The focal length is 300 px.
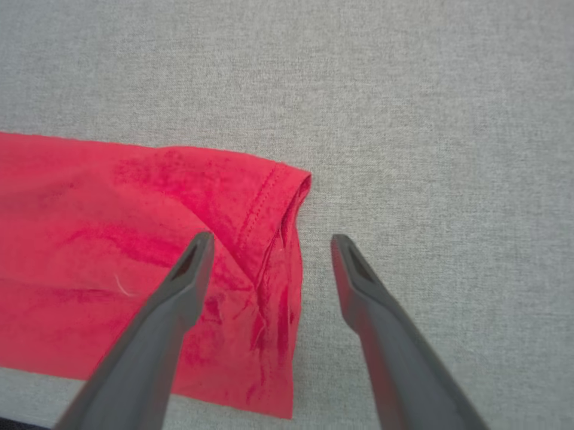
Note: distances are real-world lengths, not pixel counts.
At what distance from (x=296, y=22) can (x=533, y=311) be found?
20.6 cm

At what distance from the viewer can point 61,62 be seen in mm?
180

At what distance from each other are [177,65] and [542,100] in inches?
8.34

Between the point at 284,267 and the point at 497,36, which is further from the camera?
the point at 497,36

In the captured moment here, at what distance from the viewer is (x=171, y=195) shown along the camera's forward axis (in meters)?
0.153

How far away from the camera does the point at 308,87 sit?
17.1 centimetres

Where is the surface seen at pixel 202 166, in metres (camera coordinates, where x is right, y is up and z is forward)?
(-0.045, 0.026, 0.153)

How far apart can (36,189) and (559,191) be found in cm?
29.0

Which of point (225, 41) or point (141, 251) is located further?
point (225, 41)

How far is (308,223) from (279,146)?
0.152ft

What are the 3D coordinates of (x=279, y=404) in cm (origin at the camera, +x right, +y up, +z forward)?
(-0.4, -9.6, 14.7)

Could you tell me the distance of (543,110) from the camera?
16.7 cm

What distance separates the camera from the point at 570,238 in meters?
0.156

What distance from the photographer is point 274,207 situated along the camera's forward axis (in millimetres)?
149

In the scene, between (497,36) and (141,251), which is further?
(497,36)

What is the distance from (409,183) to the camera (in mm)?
161

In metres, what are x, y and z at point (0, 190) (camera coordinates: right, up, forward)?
(-0.175, 0.015, 0.159)

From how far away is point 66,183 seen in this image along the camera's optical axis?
15.5 centimetres

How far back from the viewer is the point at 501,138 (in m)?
0.164

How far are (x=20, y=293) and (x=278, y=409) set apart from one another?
0.163 metres

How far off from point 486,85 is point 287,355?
0.599ft
